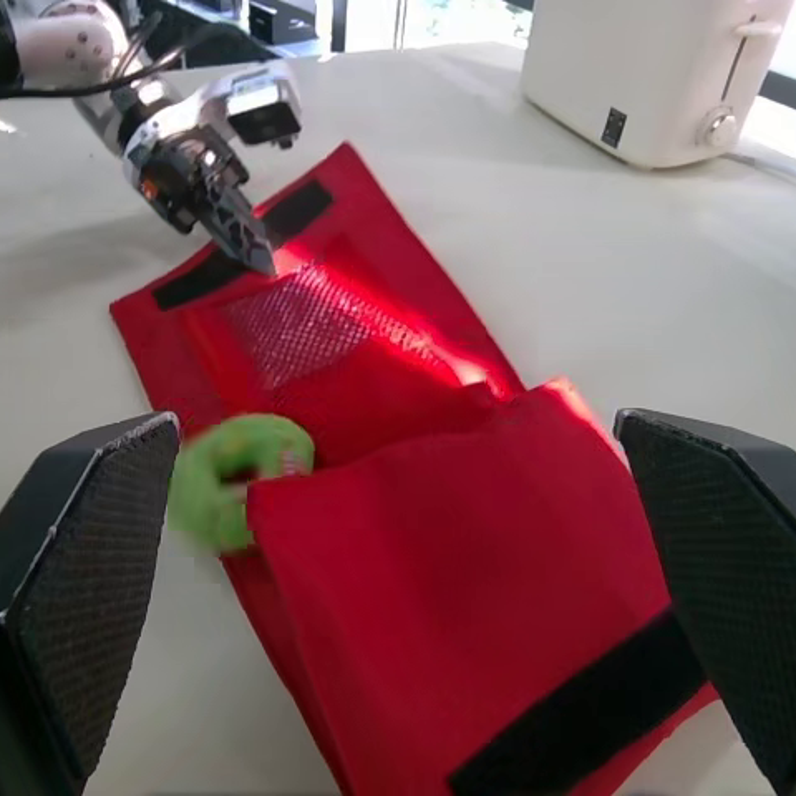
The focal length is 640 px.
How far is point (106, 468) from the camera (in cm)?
7.4
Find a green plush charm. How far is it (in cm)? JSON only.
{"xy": [247, 448], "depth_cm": 27.4}
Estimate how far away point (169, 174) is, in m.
0.383
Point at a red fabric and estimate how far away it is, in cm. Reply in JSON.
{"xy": [362, 344], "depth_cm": 34.3}
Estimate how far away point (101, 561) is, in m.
0.071
